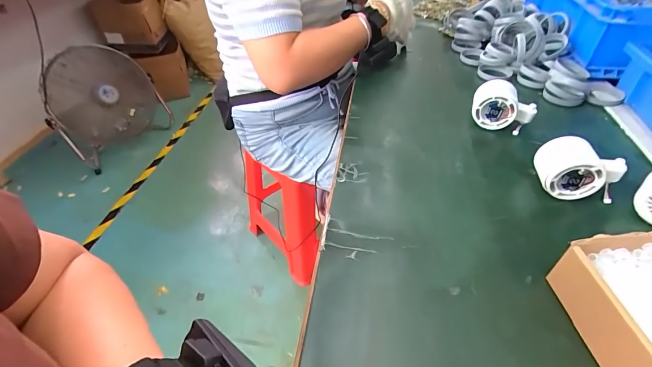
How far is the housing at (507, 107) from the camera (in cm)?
48.4
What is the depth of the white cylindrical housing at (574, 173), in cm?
37.7
